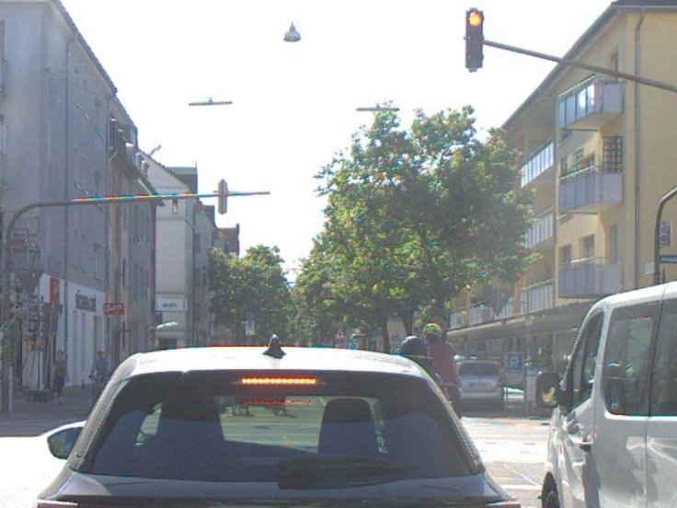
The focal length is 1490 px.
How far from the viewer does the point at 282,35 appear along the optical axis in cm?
3586

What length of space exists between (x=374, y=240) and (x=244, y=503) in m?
54.0

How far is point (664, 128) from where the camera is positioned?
47.6 m

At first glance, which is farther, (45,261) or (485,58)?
(45,261)

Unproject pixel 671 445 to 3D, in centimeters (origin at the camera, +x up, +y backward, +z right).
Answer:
(-93, -753, 169)

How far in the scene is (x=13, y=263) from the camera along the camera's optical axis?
131 feet

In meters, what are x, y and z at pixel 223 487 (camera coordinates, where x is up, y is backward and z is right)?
(-0.68, -4.53, -0.35)

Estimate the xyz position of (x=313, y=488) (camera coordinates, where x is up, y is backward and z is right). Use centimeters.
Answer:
(-69, -453, -8)

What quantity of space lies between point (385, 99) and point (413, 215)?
599 centimetres

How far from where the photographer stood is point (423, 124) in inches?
2286

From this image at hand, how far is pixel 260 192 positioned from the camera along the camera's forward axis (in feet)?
131

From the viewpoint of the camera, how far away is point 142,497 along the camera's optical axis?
4482 millimetres

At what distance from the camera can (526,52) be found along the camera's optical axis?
74.9 feet

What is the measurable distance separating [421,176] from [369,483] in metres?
48.8

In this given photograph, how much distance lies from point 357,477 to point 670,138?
44561mm

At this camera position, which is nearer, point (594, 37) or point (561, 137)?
point (594, 37)

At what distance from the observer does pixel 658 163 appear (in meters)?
47.6

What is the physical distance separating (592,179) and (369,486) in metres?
44.4

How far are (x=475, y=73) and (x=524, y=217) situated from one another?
46.8 metres

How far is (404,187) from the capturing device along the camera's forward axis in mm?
55644

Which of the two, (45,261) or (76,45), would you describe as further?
(76,45)

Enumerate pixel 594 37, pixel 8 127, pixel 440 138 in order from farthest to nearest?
pixel 440 138 → pixel 594 37 → pixel 8 127

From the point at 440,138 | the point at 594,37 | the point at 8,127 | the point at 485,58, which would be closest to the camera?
the point at 485,58
